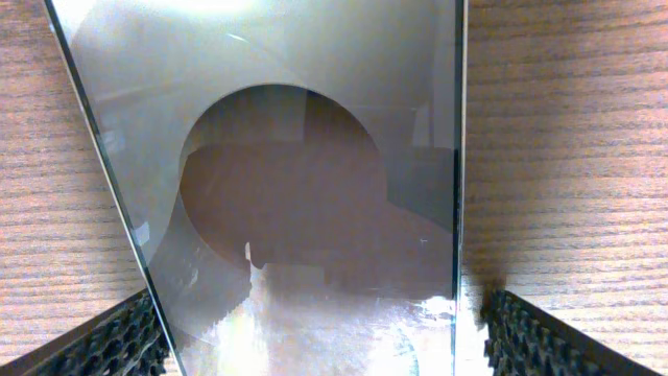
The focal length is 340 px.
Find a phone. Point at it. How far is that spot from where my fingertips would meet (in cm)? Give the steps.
Where the fingertips would meet: at (333, 308), depth ≈ 9.5 cm
Phone: at (272, 108), depth ≈ 7.6 cm
Forward = object depth - fingertip depth = 7.6 - 9.5 = -1.9 cm
Right of the fingertips ≈ -1.3 cm
Down from the fingertips ≈ -5.2 cm
Total distance = √(forward² + right² + down²) = √((-1.9)² + (-1.3)² + (-5.2)²) = 5.7 cm
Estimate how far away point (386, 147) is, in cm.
7.9
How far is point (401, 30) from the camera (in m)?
0.071
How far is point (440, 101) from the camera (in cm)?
7.6
